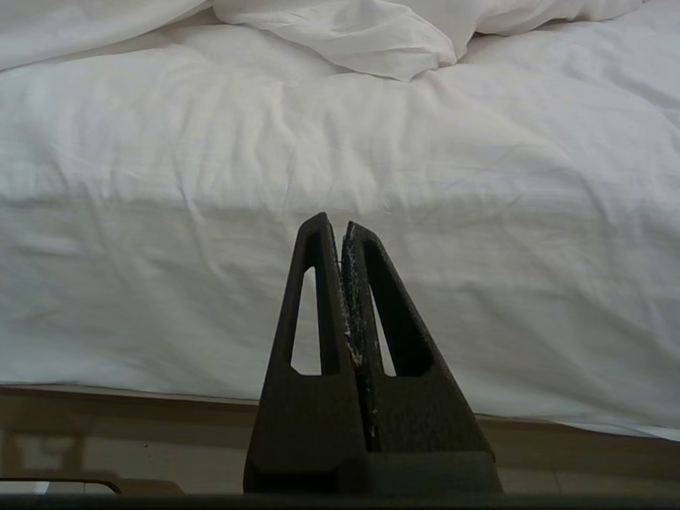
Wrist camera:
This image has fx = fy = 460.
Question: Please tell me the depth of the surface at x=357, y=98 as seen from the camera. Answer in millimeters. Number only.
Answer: 357

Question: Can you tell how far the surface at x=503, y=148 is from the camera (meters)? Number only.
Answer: 0.318

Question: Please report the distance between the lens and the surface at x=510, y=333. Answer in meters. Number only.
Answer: 0.360

